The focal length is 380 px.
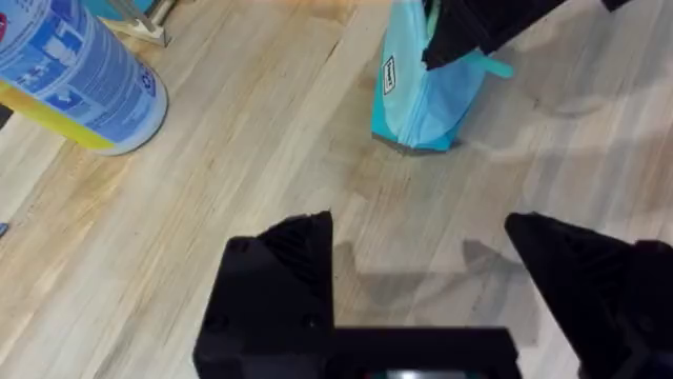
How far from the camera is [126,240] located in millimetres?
384

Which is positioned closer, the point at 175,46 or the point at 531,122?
the point at 531,122

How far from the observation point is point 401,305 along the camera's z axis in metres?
0.33

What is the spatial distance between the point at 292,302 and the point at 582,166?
324mm

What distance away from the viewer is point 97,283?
37.5 cm

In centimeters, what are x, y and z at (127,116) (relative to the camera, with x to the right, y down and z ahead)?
(-19.9, -7.4, 37.0)

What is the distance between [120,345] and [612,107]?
0.51 meters

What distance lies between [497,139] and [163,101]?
1.131 feet

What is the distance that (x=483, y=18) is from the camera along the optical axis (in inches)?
7.44

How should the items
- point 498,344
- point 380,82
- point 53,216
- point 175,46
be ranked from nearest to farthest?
point 498,344
point 380,82
point 53,216
point 175,46

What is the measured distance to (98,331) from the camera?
1.186 ft

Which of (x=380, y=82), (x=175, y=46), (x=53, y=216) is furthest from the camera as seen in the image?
(x=175, y=46)

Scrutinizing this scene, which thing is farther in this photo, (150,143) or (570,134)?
(150,143)

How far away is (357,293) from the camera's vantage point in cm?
33.9

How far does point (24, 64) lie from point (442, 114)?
31.4 cm

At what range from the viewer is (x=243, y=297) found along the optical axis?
0.13 meters

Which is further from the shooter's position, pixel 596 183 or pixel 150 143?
pixel 150 143

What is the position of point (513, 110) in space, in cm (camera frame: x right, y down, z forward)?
(17.3, -8.0, 36.7)

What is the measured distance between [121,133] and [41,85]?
8.9 centimetres

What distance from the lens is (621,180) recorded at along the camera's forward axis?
0.34m

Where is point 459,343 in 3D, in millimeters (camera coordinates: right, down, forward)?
(34, 41, 105)

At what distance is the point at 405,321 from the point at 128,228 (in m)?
0.28

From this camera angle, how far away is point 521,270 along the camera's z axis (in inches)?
12.83
